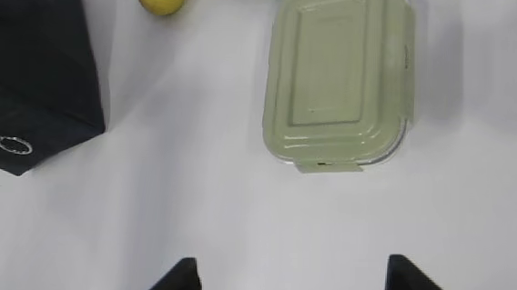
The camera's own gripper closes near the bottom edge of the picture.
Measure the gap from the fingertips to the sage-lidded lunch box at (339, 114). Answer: That's about 20.2 cm.
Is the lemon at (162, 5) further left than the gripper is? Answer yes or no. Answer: yes
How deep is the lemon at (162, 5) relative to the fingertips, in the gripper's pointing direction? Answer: Estimated 39.3 cm.
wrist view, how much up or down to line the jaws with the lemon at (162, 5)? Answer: It's 5.8 cm up.
